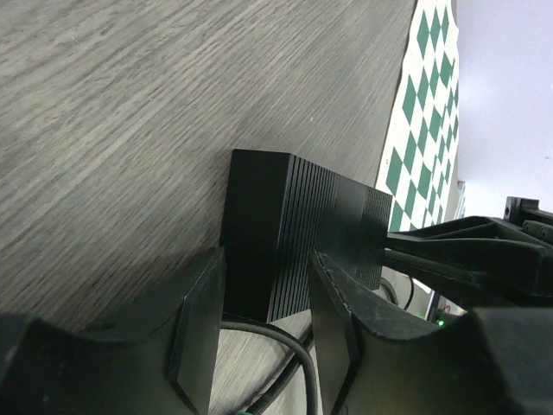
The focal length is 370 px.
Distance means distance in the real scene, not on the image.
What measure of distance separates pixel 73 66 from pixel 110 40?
1.4cm

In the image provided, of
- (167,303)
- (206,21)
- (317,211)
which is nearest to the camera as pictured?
(167,303)

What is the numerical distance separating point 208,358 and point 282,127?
116 mm

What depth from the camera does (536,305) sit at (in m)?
0.184

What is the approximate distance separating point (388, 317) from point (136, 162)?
0.283 feet

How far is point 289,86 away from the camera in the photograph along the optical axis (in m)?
0.185

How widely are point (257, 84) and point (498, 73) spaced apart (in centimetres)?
55.2

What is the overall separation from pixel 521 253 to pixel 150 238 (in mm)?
174

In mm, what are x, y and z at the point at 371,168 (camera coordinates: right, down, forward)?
(75, -31, 297)

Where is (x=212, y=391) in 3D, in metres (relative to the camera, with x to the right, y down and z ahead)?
(-0.028, 0.080, 0.162)

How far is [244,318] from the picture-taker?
16.0 cm

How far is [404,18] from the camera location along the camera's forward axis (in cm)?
32.4

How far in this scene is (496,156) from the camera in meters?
0.667

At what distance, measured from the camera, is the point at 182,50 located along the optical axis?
0.127 metres

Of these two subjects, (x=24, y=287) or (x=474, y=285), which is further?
(x=474, y=285)

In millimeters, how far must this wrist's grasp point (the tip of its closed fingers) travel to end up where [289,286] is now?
19

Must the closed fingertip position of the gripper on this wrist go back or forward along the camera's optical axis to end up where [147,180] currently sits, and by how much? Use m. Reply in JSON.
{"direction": "back", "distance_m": 0.028}

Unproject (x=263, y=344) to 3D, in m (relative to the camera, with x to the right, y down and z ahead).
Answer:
(-0.007, 0.071, 0.192)

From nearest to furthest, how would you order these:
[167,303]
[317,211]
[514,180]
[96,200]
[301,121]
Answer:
[167,303], [96,200], [317,211], [301,121], [514,180]

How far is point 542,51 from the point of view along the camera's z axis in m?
0.522

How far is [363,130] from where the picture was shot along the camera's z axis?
10.74 inches

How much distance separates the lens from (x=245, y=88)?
0.516 ft

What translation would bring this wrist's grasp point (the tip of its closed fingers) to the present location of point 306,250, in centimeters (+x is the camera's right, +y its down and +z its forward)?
(1.8, 0.0, 1.5)

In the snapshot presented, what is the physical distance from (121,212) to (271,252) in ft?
0.188

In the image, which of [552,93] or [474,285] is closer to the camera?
[474,285]

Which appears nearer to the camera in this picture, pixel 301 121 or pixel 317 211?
pixel 317 211

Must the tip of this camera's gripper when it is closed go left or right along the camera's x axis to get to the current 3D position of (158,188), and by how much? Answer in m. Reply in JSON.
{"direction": "left", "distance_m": 0.035}
